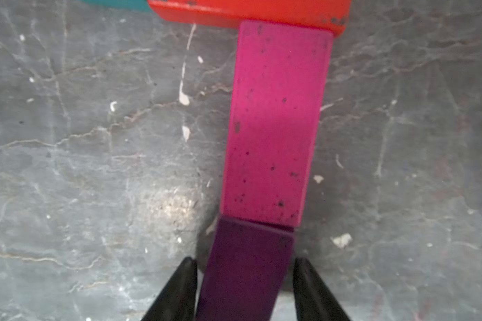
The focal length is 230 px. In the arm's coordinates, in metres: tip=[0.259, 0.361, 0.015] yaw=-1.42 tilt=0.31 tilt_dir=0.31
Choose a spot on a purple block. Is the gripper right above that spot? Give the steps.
Purple block: at (244, 272)
Going straight down, the gripper lands at: (249, 267)
Gap right in the picture ≈ -0.001 m
Gap up in the picture ≈ 0.005 m (measured in the arm's xy plane; from this camera angle, the point appears below the landing spot)
Picture right, in the arm's axes = (cos(yaw), sin(yaw)) = (cos(-1.42), sin(-1.42)) = (0.150, -0.989)
Picture up, in the arm's axes = (-sin(yaw), cos(yaw)) = (0.989, 0.150)
Move = gap right × picture right + gap up × picture up = -0.001 × (0.150, -0.989) + 0.005 × (0.989, 0.150) = (0.005, 0.002) m
New position = tip + move = (0.259, 0.361) + (0.005, 0.002) = (0.264, 0.363) m
Length of the move = √(0.005² + 0.002²) = 0.005 m
Lined up (within 0.02 m)? 0.005 < 0.02, so yes
